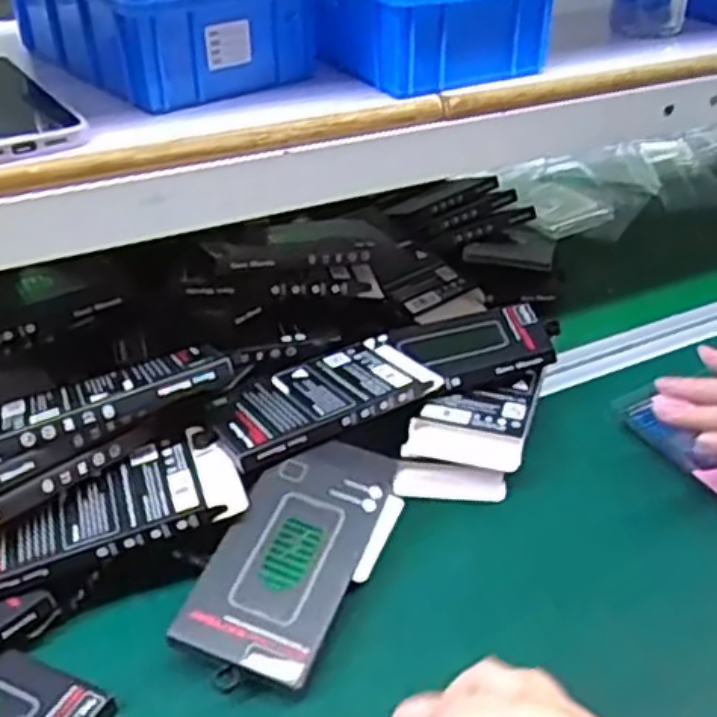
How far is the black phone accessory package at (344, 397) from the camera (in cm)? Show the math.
Endpoints: (221, 443), (415, 361)
Real size ≈ 14.2 cm
Size in pixels = √((415 - 221)² + (443 - 361)²) = 211 px
Focal length ≈ 880 px
Distance = focal length × real size / size in pixels = 880 × 14.2 / 211 = 59.2 cm
